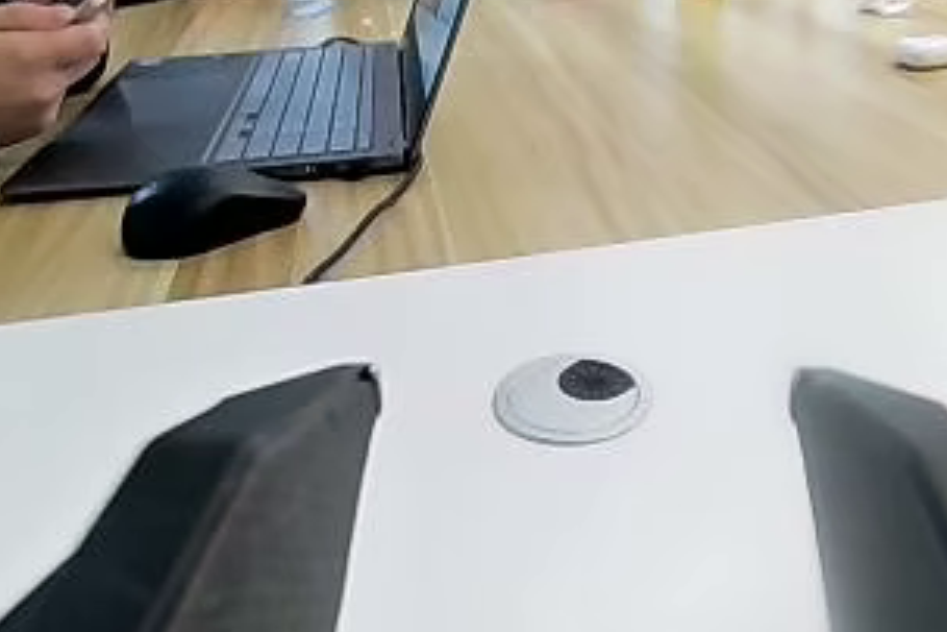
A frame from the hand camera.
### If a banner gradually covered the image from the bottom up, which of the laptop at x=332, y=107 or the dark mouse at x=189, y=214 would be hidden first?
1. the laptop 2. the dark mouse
2

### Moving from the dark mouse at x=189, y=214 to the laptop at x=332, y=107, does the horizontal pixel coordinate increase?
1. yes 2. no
1

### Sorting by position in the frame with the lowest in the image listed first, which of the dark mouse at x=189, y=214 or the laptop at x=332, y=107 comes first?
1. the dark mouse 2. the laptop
1

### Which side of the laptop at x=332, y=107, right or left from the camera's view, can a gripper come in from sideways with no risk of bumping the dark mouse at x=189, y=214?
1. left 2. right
2

